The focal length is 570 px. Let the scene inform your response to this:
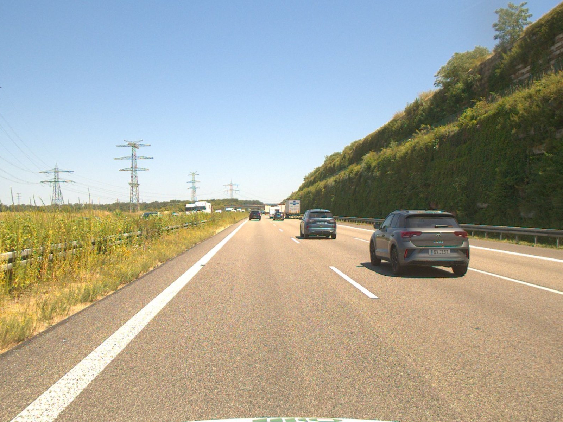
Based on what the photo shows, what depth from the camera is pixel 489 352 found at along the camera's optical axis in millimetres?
6273

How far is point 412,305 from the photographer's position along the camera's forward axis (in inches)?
368

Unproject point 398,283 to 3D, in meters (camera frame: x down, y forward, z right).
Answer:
(1.49, 12.40, 2.53)

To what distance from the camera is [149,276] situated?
1355 cm

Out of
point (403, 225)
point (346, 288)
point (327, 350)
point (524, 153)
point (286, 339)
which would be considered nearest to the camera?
point (327, 350)

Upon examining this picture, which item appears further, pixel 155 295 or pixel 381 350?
pixel 155 295

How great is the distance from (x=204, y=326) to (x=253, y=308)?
4.80 feet

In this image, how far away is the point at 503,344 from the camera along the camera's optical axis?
21.8 feet

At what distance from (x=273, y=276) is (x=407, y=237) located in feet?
10.7

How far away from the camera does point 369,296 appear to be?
10.3 metres

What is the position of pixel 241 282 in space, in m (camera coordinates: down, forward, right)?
(1.47, 12.33, -0.87)

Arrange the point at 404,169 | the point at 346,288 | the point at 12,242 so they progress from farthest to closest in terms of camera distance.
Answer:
the point at 404,169
the point at 346,288
the point at 12,242

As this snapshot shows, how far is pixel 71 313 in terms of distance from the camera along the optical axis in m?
8.43

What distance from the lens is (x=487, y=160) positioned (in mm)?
42070

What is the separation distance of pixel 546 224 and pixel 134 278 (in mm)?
25214

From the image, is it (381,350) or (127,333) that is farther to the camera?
(127,333)

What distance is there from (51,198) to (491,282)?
10209 mm

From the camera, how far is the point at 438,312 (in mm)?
8785

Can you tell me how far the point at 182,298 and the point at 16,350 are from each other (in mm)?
3916

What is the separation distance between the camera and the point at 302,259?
18.5m

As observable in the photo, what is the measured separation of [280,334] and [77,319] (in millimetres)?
3033

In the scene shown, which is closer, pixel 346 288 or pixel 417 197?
pixel 346 288

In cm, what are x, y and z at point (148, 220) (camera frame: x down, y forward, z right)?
(36, 2228, -525)
